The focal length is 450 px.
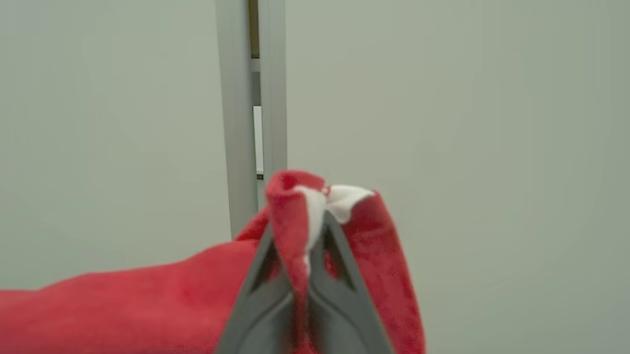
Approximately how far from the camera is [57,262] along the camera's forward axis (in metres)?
0.670

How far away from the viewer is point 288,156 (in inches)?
22.53

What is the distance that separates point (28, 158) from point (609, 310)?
0.797m

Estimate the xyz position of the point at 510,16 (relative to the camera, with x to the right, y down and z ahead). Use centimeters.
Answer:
(21.0, -17.3, 50.1)

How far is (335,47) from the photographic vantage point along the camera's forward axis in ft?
1.758

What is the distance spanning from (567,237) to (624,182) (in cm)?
8.4

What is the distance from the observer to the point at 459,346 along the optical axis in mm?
595

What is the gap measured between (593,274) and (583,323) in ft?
0.213

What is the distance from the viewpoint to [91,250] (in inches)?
25.78

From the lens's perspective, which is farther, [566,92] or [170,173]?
[170,173]

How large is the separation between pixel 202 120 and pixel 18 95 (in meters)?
0.278

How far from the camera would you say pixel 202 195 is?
0.607m

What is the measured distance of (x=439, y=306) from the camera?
0.587 meters

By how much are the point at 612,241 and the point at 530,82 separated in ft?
0.684

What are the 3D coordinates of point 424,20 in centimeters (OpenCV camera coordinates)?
(12.1, -17.4, 51.5)

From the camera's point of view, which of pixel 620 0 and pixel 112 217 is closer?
pixel 620 0

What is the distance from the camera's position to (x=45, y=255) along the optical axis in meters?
0.670

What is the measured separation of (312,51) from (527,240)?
13.34 inches

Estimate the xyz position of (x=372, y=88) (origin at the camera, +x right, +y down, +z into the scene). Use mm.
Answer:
(67, -103, 539)

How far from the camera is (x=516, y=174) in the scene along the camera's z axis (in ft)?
1.757
